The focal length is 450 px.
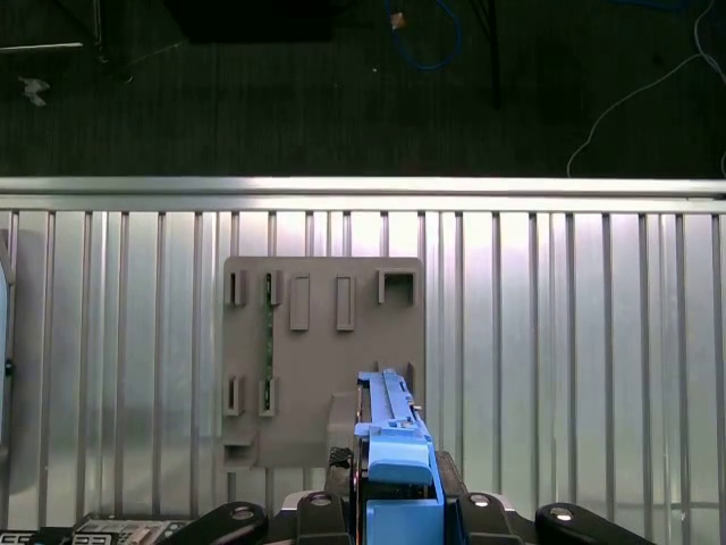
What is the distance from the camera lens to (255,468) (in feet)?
1.528

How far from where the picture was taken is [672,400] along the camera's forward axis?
0.472m

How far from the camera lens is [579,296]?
0.475 meters

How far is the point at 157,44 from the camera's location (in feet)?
4.205

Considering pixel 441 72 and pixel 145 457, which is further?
pixel 441 72

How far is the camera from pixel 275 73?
1.272 m

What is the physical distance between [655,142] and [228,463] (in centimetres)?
140.8

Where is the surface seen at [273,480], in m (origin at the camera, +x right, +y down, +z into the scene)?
(-0.093, 0.211, 0.466)

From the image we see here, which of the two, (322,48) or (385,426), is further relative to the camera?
(322,48)

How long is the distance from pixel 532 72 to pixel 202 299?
3.960 feet

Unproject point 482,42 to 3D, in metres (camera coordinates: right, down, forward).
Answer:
(0.343, -0.676, 1.278)

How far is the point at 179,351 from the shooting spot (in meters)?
0.470

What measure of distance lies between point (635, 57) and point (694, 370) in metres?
1.186

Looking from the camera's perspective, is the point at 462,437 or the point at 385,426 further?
the point at 462,437

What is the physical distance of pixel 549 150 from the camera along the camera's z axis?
49.86 inches

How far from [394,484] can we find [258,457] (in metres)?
0.378

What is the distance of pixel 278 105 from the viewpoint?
4.157 ft

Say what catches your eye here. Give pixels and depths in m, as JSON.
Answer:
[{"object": "grey fixture", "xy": [323, 340], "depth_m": 0.462}, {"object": "disk", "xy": [395, 454], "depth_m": 0.124}]
